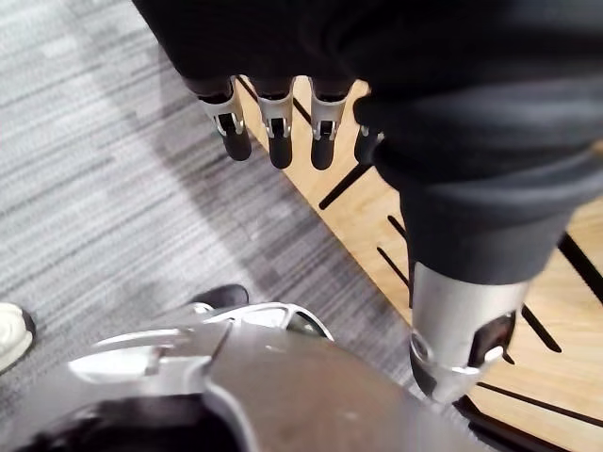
> The point at <198, 160> is less than 100 cm from camera, true? Write 1 for yes and 0 for no.
1
> Okay, the point at <218, 45> versus the point at <60, 314>: which one's closer to the camera?
The point at <218, 45>.
> Work out how far the point at <10, 149> is from the camera's viewpoint. (Unit: cm)
54.4 cm.
> What's the distance to the point at <361, 402> from the camera position in cm?
10.1 cm.
> What is the distance between the camera and the point at <253, 26> in cm?
6.4 cm.
> Estimate the camera's range to the point at <274, 196>. (Unit: cm)
66.3 cm.
